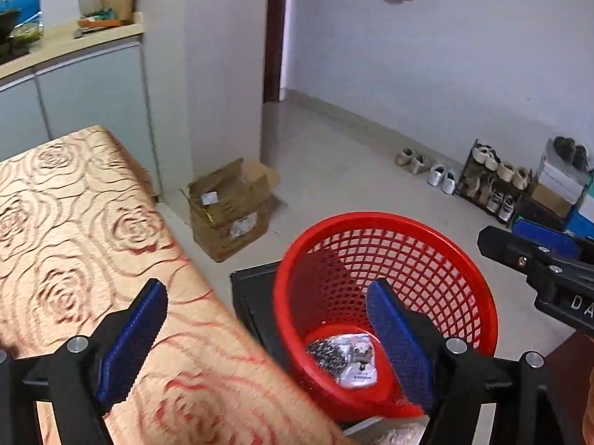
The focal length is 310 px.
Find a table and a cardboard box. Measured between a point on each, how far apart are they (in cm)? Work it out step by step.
Table: at (65, 223), depth ≈ 26.5 cm
Cardboard box: at (227, 208), depth ≈ 100.6 cm
Difference across the image ≈ 8.2 cm
Depth difference = 100.6 - 26.5 = 74.1 cm
Total distance = sqrt(difference across the image^2 + depth difference^2) = sqrt(8.2^2 + 74.1^2) = 74.6 cm
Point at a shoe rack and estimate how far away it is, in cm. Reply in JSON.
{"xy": [495, 183], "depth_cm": 128.9}
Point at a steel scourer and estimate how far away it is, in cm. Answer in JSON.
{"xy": [323, 353], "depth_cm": 32.4}
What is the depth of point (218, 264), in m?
1.092
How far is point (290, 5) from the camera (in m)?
1.934
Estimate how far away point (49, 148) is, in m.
0.381
